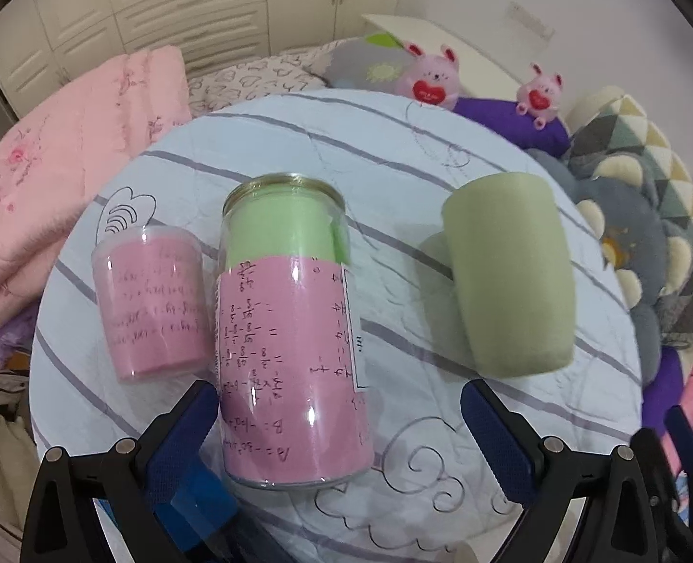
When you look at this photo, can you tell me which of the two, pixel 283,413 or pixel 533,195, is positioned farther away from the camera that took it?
pixel 533,195

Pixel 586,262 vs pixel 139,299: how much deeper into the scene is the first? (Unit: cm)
approximately 10.1 cm

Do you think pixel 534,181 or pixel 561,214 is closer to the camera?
pixel 534,181

